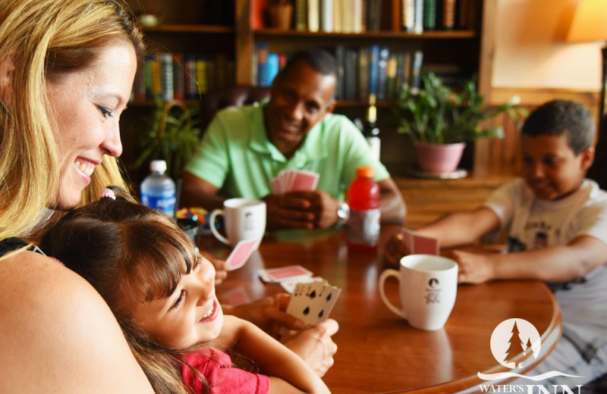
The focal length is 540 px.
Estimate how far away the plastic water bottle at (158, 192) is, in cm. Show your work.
Edge pixels: (158, 159), (158, 212)
Physical size ≈ 14.0 cm
Size in pixels = 212 - 159 = 53 px
Distance from the camera = focal length × physical size / size in pixels = 540 × 14.0 / 53 = 142.6 cm
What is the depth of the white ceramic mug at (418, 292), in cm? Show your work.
Edge pixels: (378, 288), (457, 288)
Physical size ≈ 14.0 cm
Size in pixels = 457 - 378 = 79 px
Distance from the camera = focal length × physical size / size in pixels = 540 × 14.0 / 79 = 95.7 cm
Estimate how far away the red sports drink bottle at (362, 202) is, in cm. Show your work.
Edge pixels: (365, 166), (363, 247)
Physical size ≈ 21.3 cm
Size in pixels = √((365 - 363)² + (247 - 166)²) = 81 px
Distance from the camera = focal length × physical size / size in pixels = 540 × 21.3 / 81 = 142.0 cm
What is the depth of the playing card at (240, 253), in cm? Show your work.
Edge pixels: (255, 238), (228, 271)
Physical size ≈ 9.9 cm
Size in pixels = √((255 - 228)² + (271 - 238)²) = 43 px
Distance from the camera = focal length × physical size / size in pixels = 540 × 9.9 / 43 = 124.3 cm
